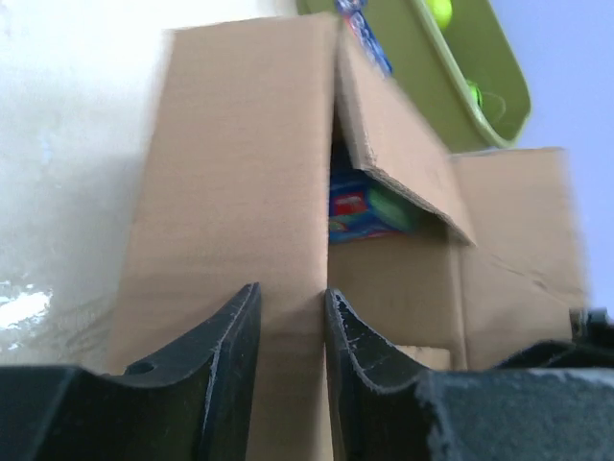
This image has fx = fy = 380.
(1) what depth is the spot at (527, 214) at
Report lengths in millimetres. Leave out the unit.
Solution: 282
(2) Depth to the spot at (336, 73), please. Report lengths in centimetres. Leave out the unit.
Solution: 17.1
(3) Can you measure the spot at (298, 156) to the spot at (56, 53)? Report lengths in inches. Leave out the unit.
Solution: 11.5
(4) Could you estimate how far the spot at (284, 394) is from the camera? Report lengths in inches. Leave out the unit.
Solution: 5.0
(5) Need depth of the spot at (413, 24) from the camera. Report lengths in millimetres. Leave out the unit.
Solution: 443
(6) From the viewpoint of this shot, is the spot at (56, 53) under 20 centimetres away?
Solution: no
